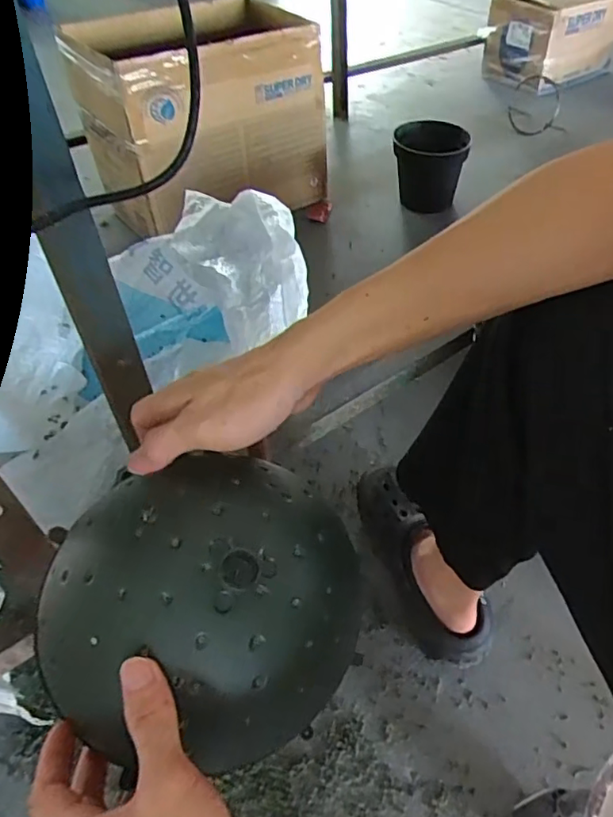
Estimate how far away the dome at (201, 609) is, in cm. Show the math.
Endpoints: (37, 613), (361, 613)
Physical span ≈ 19.8 cm
Span in the image = 361 - 37 = 324 px
Focal length ≈ 570 px
Distance = focal length · physical span / span in the image = 570 · 19.8 / 324 = 34.8 cm
